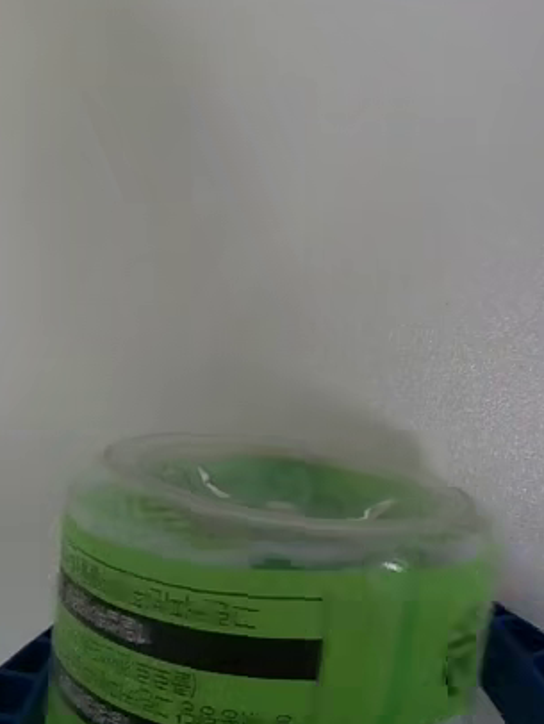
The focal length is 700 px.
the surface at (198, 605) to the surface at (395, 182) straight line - 8.5 centimeters
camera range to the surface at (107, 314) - 13.8 centimeters
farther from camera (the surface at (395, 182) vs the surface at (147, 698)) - The surface at (395, 182)
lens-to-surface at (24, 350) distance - 14.1 centimeters
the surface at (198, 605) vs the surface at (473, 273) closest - The surface at (198, 605)
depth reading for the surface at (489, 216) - 12.5 centimeters
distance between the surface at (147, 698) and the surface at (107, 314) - 7.9 centimeters
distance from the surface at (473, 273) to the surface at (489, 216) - 1.0 centimeters
